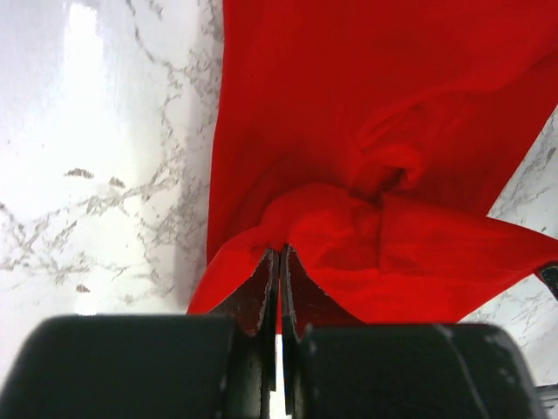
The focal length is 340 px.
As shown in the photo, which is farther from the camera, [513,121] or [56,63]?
[513,121]

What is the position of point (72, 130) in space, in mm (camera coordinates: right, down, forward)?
(-113, -43, 182)

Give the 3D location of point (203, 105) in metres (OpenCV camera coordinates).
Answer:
(-0.045, -0.060, 0.193)

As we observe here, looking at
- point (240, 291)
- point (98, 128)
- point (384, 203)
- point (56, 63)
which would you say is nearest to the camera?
point (240, 291)

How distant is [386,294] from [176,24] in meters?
0.219

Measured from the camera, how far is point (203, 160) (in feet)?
0.690

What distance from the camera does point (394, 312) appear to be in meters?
0.261

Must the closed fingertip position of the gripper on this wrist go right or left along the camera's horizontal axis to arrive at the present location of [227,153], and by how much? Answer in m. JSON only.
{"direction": "left", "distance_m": 0.031}

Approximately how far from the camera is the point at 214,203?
0.218 metres

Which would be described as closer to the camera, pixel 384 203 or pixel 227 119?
pixel 227 119

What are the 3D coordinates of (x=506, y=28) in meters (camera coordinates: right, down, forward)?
(0.125, -0.102, 0.189)

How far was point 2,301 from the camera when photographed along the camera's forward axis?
0.228 m

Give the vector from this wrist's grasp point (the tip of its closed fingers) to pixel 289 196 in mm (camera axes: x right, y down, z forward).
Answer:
(5, -27, 58)

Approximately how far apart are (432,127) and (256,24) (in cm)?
13.3

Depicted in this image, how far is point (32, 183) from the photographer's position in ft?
0.629

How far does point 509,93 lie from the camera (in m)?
0.234

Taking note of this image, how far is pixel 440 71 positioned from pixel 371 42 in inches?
1.71

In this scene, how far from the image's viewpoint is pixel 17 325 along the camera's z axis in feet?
0.792

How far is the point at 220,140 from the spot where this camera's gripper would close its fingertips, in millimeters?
82

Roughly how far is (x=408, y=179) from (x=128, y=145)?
18.5 centimetres

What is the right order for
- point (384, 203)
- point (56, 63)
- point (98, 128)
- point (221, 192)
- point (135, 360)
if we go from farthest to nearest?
point (384, 203) → point (221, 192) → point (98, 128) → point (56, 63) → point (135, 360)

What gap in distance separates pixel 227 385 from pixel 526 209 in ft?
1.205

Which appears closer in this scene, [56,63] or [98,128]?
[56,63]

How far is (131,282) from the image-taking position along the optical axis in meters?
0.247

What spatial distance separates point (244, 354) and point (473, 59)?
21.3cm

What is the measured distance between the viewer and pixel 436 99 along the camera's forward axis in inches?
8.51

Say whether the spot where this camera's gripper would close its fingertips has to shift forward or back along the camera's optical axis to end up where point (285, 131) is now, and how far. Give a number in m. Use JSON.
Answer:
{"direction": "forward", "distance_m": 0.054}
